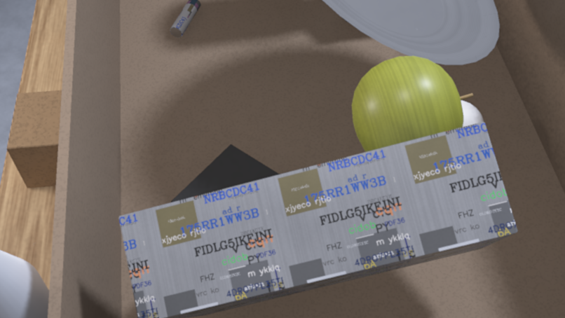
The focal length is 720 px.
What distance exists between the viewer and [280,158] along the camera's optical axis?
0.666 m

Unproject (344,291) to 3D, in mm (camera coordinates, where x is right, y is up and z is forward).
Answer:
(50, -106, 582)

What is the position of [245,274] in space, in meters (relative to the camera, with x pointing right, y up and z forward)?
(-0.021, -0.065, 0.408)

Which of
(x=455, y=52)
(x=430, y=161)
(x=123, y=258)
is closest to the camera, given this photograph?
(x=430, y=161)

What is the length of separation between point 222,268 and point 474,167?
15.2 cm

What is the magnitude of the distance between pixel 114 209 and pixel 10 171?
0.133 m

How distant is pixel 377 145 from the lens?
0.506 m

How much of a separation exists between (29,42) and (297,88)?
298 mm

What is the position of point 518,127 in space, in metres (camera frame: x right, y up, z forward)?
(0.221, 0.030, 0.682)

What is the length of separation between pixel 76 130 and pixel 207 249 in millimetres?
144

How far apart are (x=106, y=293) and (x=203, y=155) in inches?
7.31

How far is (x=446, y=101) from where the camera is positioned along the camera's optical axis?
0.494 m

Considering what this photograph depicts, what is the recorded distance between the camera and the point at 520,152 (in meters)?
0.664

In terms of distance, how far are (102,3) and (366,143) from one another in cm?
31.3

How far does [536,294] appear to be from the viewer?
1.892ft

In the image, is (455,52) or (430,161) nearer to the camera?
(430,161)

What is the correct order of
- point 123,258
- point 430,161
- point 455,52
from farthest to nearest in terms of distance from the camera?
1. point 123,258
2. point 455,52
3. point 430,161

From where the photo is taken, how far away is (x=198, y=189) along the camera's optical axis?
607 mm

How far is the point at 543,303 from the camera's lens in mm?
572

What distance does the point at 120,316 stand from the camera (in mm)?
571

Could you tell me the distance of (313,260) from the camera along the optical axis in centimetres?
40.4
